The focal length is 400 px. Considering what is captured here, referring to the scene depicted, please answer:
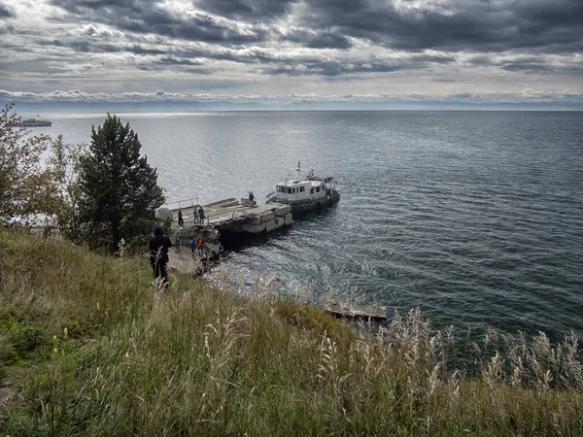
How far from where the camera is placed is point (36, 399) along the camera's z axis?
11.2ft

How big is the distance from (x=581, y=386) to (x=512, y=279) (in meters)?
25.0

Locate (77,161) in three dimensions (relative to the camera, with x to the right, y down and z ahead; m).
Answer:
(-17.26, -4.58, 31.84)

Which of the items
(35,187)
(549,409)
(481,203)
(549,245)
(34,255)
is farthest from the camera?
(481,203)

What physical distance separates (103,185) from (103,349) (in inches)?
1022

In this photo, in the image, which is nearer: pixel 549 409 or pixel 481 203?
pixel 549 409

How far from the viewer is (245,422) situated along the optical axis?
3377 mm

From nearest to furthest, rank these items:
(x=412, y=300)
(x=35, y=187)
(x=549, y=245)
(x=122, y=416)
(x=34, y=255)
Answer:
(x=122, y=416), (x=34, y=255), (x=35, y=187), (x=412, y=300), (x=549, y=245)

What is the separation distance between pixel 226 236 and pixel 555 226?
115 feet

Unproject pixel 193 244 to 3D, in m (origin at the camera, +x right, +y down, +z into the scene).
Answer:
(-8.51, 2.24, 34.47)

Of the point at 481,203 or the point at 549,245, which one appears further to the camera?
the point at 481,203

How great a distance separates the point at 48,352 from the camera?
4793mm

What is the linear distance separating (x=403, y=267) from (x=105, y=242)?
74.6 feet

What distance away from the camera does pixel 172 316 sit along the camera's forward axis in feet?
17.9

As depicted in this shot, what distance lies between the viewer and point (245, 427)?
11.0ft

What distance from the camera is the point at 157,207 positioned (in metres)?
29.9

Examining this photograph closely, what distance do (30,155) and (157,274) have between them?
18.1 metres

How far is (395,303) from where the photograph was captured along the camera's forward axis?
86.5 ft

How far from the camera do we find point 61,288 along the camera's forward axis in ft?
22.0

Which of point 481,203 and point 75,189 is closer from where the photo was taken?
point 75,189

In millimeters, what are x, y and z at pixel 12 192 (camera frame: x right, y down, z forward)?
(-14330, -1321, 20281)

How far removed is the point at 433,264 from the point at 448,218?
15.3 metres

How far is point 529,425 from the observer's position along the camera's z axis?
452 cm
